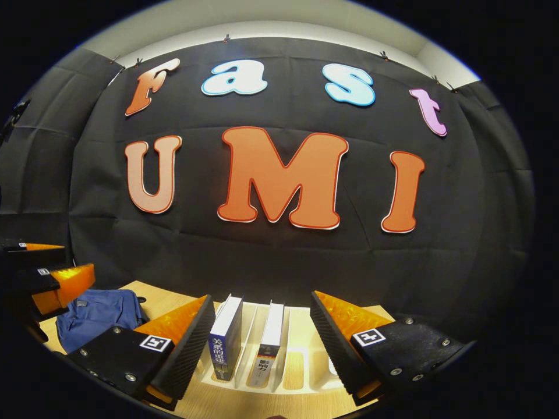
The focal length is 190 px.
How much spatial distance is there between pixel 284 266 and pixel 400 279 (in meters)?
0.48

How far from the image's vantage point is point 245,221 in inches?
20.77

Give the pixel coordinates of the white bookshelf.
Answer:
[297, 372]

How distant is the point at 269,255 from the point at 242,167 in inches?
12.04

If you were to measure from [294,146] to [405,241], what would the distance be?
20.38 inches

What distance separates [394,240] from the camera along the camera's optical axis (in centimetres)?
53.9

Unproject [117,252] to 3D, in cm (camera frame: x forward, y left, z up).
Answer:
(54.8, 68.4, -20.5)

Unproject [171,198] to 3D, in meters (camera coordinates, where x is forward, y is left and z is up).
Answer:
(0.524, 0.344, 0.042)

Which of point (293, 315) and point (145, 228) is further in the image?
point (145, 228)

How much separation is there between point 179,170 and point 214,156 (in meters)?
0.13

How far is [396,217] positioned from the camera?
0.52m

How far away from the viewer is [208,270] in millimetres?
577

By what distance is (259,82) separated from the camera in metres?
0.46

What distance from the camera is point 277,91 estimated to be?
18.11 inches

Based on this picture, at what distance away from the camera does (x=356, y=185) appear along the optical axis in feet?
1.65

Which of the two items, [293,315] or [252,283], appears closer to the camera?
[293,315]

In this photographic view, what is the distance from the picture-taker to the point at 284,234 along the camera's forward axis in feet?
1.77

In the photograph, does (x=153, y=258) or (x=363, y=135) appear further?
(x=153, y=258)
